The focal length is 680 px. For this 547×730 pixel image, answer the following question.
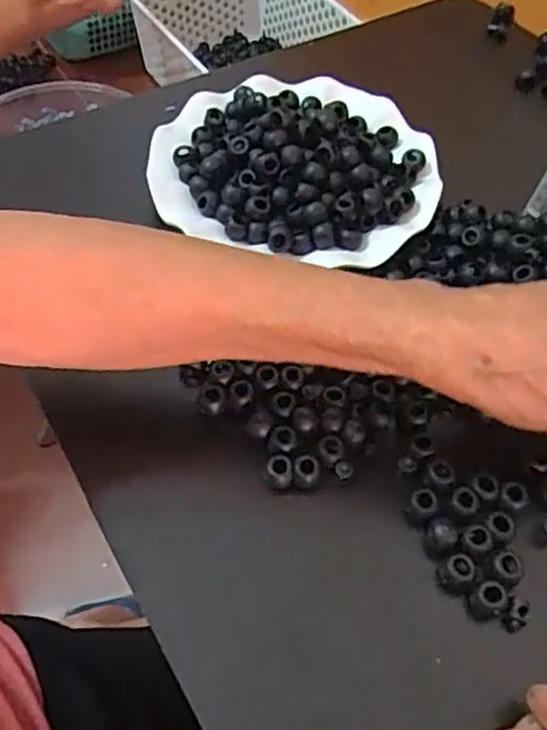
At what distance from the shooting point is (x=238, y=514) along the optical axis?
1.084 ft

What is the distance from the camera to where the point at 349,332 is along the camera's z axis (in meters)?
0.279

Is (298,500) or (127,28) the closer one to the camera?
(298,500)

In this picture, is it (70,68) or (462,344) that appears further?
(70,68)

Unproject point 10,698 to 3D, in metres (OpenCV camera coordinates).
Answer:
(-0.149, 0.188, 0.393)

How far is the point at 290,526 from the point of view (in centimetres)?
32.8

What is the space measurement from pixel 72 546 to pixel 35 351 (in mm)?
948

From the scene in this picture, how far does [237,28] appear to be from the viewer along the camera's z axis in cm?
92.4

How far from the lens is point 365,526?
32.6cm

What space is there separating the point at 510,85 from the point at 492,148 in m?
0.058

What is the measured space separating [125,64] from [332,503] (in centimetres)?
79.7

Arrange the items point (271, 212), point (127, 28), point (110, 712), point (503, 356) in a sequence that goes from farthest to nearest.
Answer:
1. point (127, 28)
2. point (110, 712)
3. point (271, 212)
4. point (503, 356)

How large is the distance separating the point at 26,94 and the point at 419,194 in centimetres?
61.4

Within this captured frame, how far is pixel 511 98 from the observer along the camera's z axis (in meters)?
0.558

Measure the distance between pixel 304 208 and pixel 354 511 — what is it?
177 mm

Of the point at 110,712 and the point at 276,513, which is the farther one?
the point at 110,712

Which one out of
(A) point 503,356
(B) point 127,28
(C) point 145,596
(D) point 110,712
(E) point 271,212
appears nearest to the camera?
(A) point 503,356

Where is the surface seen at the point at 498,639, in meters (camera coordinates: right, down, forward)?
(0.098, 0.119, 0.303)

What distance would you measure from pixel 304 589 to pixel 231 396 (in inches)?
3.94

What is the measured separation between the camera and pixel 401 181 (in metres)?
0.424

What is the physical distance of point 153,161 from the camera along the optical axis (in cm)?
43.8

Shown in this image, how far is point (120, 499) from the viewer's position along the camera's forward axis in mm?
327

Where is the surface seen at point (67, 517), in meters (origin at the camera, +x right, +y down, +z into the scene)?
(-0.354, 0.261, 1.183)
